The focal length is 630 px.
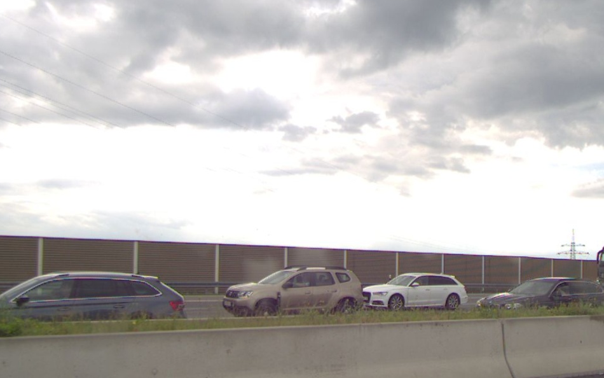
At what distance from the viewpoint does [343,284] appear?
18918 mm

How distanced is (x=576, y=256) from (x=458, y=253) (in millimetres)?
17515

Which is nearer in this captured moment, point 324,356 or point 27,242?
point 324,356

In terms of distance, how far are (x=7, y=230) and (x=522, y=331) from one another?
31206mm

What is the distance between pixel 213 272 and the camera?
3869 centimetres

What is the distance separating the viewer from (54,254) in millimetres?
34343

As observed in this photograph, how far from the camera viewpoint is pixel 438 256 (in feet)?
163

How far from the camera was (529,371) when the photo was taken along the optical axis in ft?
25.7

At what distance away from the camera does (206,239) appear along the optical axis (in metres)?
38.6

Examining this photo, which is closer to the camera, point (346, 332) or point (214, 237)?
point (346, 332)

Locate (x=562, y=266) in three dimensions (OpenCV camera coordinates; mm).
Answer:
(25429, 7167, 59519)

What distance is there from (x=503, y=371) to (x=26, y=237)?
31262mm

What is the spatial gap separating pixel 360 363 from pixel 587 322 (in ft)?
13.1

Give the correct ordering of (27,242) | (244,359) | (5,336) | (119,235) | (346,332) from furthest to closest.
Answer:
1. (119,235)
2. (27,242)
3. (346,332)
4. (244,359)
5. (5,336)

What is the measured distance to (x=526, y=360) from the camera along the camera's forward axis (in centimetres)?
787

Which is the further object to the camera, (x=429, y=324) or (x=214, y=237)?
(x=214, y=237)

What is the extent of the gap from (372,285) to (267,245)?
72.4 ft

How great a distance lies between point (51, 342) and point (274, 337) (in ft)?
6.95

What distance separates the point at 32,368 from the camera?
208 inches

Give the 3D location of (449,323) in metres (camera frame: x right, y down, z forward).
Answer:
(1.82, 1.59, 7.50)

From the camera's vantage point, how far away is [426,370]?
7142 millimetres

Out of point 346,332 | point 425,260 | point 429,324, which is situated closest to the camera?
point 346,332

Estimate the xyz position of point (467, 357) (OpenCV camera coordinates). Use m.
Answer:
(2.06, 2.00, 7.50)
